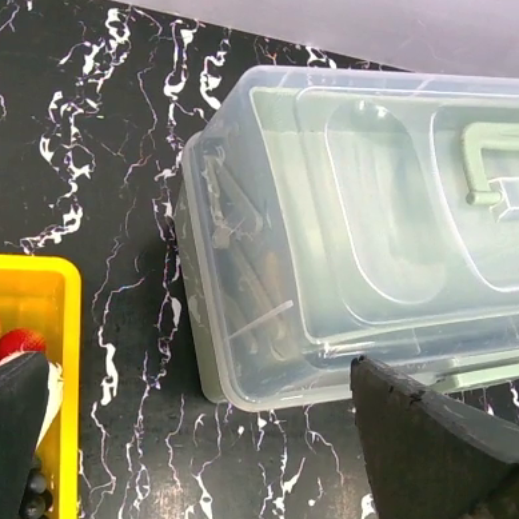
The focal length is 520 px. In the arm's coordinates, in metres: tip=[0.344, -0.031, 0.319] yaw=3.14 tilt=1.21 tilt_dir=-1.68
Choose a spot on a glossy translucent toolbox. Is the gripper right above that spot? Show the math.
Glossy translucent toolbox: at (428, 224)
Spot straight below the gripper: (99, 437)
Gap right in the image ~ 0.182 m
Gap up in the image ~ 0.123 m
Image right, in the arm's axes = (cos(yaw), sin(yaw)) = (cos(3.14), sin(3.14)) = (-1.000, 0.002)
Image up, in the arm's axes = (-sin(yaw), cos(yaw)) = (-0.002, -1.000)
Move = gap right * image right + gap up * image up = 0.182 * (-1.000, 0.002) + 0.123 * (-0.002, -1.000) = (-0.182, -0.123) m
Goal = tip + move = (0.344, -0.031) + (-0.182, -0.123) = (0.162, -0.154) m
Distance to move = sqrt((-0.182)**2 + (-0.123)**2) = 0.220 m
Lined up (within 0.02 m)? 0.220 >= 0.02, so no
